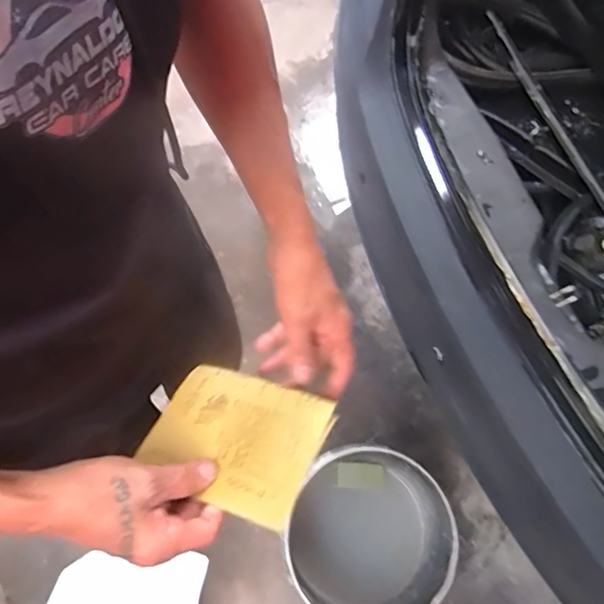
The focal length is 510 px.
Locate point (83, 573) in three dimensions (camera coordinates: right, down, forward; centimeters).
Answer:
(-43.6, 54.2, 101.9)

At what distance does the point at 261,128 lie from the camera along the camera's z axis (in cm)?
42.5

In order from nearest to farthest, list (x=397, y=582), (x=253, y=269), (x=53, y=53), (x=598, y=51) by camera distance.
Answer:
(x=53, y=53) → (x=598, y=51) → (x=397, y=582) → (x=253, y=269)

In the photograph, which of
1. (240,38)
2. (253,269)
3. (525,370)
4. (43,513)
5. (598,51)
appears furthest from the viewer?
(253,269)

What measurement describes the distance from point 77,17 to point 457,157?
646 mm

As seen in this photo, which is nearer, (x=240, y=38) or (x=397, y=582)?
(x=240, y=38)

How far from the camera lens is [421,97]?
79.8cm

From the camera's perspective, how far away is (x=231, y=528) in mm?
1187

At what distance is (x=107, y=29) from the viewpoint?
227mm

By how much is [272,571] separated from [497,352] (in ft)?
2.644

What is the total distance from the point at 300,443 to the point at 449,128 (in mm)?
563

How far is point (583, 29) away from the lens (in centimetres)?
82.1

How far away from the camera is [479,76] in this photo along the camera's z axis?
88.2 centimetres

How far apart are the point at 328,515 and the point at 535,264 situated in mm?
657

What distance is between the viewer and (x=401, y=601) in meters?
0.957

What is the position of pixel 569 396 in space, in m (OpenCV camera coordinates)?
(0.344, 0.122, 0.658)

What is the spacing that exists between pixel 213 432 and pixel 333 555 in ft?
2.384

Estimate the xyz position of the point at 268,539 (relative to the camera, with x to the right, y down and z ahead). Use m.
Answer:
(-0.078, 0.552, 1.186)

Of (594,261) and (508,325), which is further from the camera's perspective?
(594,261)

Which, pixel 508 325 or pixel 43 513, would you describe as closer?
pixel 43 513

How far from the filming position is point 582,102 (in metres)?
0.861

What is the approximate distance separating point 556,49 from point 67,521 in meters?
0.994

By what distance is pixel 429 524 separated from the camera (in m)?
0.992
